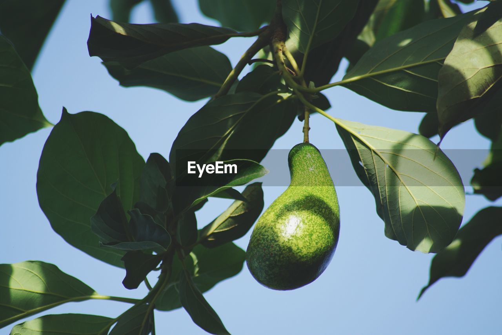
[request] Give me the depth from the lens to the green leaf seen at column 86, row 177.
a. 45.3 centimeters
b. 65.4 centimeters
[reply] b
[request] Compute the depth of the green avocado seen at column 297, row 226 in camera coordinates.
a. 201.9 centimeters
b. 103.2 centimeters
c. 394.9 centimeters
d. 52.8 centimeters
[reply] d
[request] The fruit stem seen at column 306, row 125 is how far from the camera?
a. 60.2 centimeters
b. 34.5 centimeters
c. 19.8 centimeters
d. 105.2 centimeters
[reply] a
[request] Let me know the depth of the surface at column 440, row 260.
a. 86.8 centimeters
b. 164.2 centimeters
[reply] a
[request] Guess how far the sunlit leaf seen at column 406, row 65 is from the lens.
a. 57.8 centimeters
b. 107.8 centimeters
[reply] a
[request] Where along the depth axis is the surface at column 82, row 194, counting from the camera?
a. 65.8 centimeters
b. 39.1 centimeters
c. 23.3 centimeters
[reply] a
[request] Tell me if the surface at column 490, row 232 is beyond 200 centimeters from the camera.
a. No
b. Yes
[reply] a
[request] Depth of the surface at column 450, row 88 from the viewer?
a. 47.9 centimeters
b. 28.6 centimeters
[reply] a
